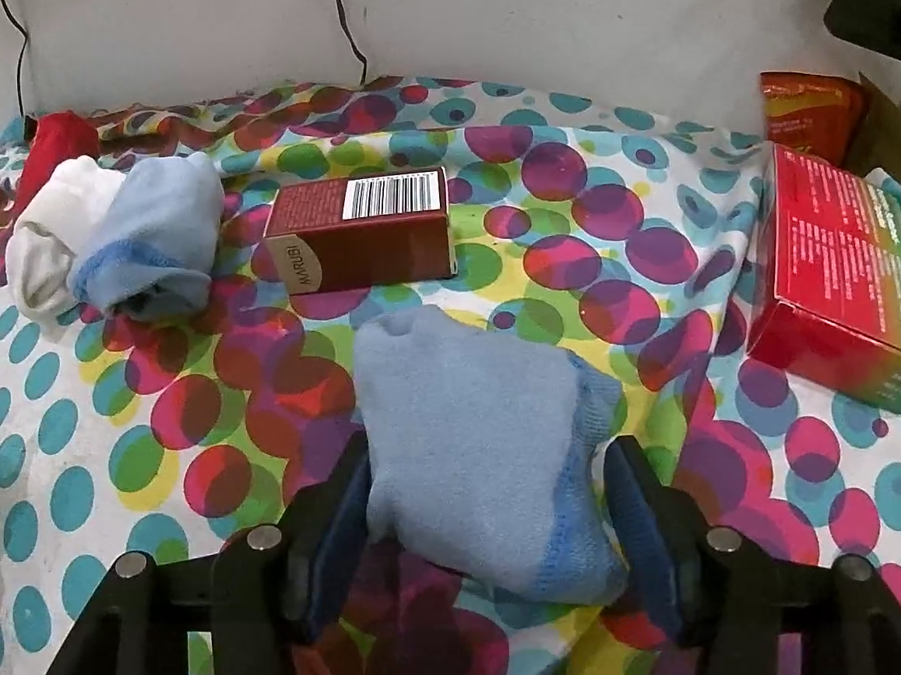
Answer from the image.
If objects were handed over in order from the top of the image to the bottom, which of the light blue sock at (486, 429) or the dotted bedcloth would be handed over first?
a. the light blue sock
b. the dotted bedcloth
b
If depth is the z coordinate along the optical axis, pointing away from the lens, is the depth of the dotted bedcloth lower than that of the light blue sock at (486, 429)?
a. yes
b. no
b
Does `assert z(the dotted bedcloth) <= z(the light blue sock at (486, 429))` pass, with z the distance along the camera's optical axis?
a. no
b. yes
a
Turning the image 90 degrees clockwise, in which half would the dotted bedcloth land, bottom or top?
a. bottom
b. top
a
